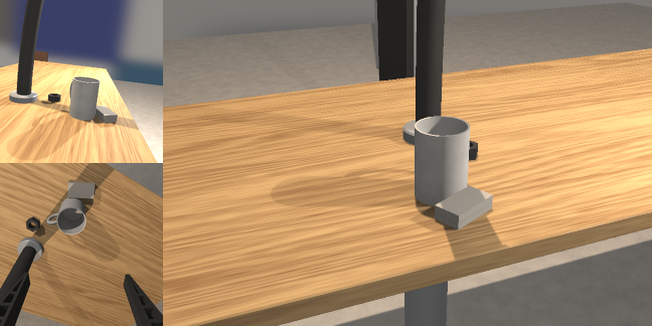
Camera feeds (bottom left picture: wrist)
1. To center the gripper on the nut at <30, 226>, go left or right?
left
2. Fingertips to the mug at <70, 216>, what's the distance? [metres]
about 0.364 metres
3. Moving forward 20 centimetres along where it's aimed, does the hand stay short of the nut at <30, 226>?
yes
